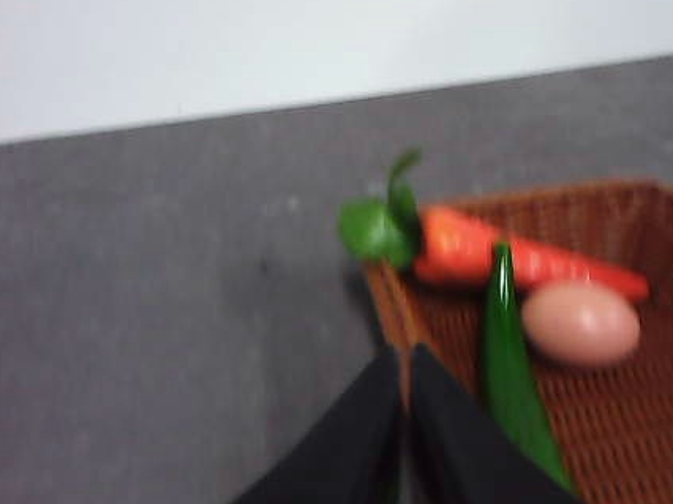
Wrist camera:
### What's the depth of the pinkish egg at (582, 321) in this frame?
35.5 centimeters

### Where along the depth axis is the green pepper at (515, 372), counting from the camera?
33.7 centimeters

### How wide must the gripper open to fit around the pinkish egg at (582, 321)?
5.7 centimeters

